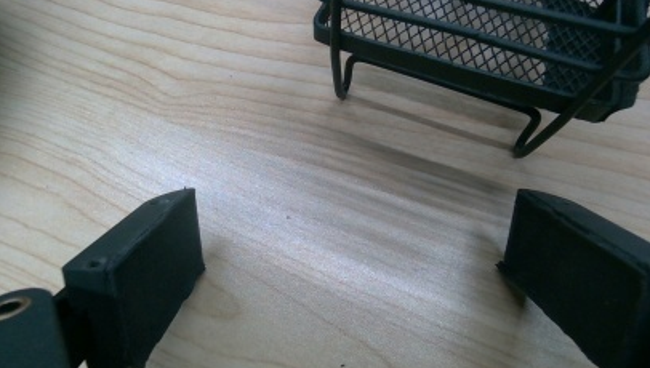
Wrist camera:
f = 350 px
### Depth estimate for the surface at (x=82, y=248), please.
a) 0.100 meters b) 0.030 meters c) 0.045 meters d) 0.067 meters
a)

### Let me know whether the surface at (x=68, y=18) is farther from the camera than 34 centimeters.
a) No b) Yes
a)

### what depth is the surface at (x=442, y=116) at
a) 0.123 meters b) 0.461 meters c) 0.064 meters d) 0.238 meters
a)

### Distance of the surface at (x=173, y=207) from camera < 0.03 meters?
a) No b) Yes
a)

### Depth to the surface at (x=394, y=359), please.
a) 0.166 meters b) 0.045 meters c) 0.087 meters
c)

